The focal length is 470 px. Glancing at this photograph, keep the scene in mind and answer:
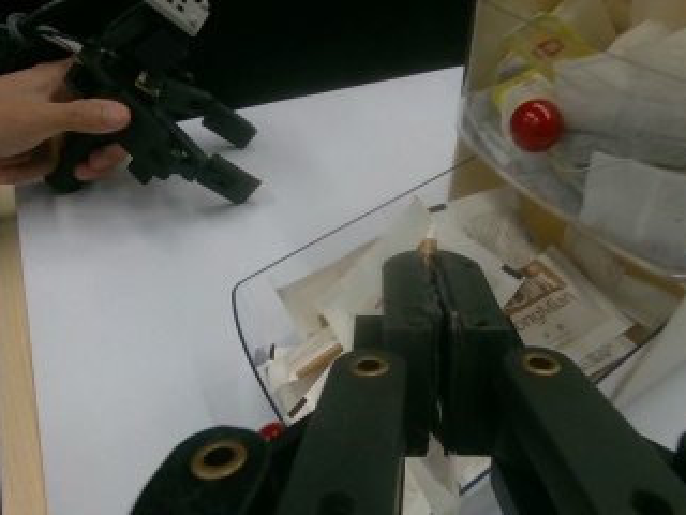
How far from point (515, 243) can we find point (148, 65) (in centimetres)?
24.9

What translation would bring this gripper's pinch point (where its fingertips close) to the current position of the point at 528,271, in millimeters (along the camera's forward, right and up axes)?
(93, 65, 0)

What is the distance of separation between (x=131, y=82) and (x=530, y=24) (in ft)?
0.821

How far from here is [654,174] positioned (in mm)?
130

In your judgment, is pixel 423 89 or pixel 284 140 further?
pixel 423 89

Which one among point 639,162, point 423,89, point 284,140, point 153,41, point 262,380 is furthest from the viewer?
point 423,89

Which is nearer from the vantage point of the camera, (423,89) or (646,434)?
(646,434)

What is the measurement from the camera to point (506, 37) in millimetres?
164

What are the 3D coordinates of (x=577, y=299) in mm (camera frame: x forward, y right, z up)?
(192, 101, -18)

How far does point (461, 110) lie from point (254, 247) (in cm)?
16.5

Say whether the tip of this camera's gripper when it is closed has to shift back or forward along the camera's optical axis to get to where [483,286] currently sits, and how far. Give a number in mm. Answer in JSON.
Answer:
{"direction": "back", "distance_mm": 21}

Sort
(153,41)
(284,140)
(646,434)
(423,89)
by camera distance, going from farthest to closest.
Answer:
(423,89) → (284,140) → (153,41) → (646,434)

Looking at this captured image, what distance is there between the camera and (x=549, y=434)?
5.4 centimetres

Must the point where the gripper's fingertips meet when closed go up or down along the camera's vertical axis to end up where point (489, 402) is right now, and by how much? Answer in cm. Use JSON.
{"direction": "down", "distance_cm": 1.8}

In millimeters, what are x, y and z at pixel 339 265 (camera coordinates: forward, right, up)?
(218, -1, -3)

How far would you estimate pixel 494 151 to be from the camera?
0.603ft

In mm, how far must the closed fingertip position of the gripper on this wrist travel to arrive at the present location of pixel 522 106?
76

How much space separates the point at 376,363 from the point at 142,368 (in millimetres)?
205

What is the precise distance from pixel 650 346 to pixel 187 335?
0.219m

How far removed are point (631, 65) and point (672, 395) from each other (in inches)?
7.14

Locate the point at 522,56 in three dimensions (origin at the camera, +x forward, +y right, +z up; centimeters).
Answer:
(15.9, 6.3, 7.1)

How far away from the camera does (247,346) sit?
0.183m

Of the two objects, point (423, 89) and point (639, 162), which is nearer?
point (639, 162)

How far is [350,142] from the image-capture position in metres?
0.414

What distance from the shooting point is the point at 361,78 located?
562mm

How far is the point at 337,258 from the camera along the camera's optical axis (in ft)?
0.708

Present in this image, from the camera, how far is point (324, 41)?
53.0 cm
